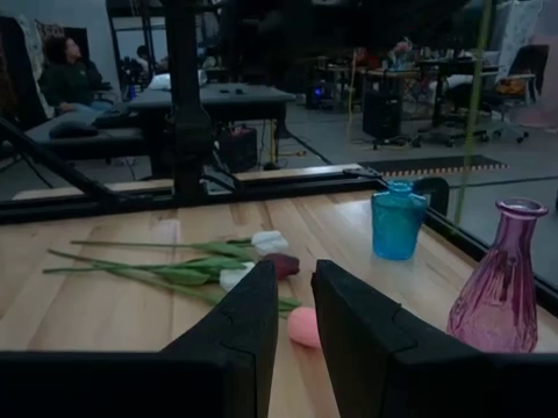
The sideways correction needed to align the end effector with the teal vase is sixteen centimetres right.
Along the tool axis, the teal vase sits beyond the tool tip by thirty-four centimetres.
